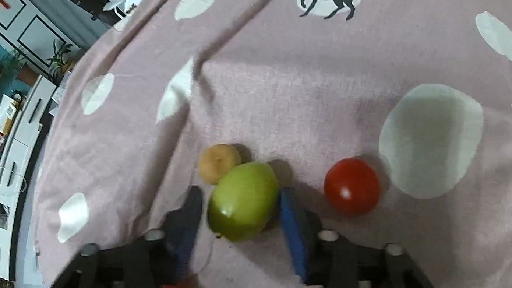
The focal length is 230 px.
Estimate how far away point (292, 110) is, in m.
0.13
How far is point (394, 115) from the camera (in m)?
0.10
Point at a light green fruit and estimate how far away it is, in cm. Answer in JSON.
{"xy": [242, 200], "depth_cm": 10.6}
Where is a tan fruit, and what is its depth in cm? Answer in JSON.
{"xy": [216, 166], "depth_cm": 13.1}
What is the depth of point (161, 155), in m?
0.15
